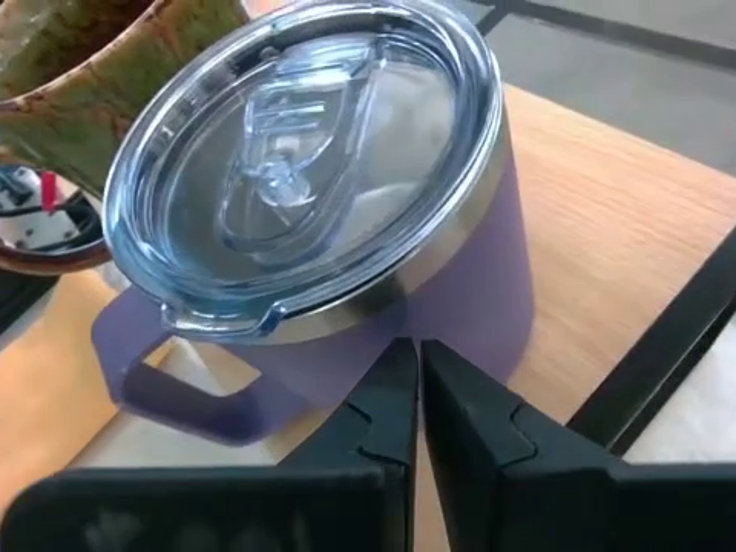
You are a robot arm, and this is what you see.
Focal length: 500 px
Looking at the point at (560, 330) and the point at (499, 221), the one further back is the point at (560, 330).
The point at (676, 28) is at a depth of 61 inches.
Between the point at (439, 63) and the point at (611, 101), the nearer to the camera turns out to be the point at (439, 63).
The segment joining the point at (676, 28) and the point at (305, 174) has a length of 75 inches.
In this image, the depth of the point at (112, 250) is roughly 5 inches.
Measured from the camera, the point at (305, 174) is 5 inches away.
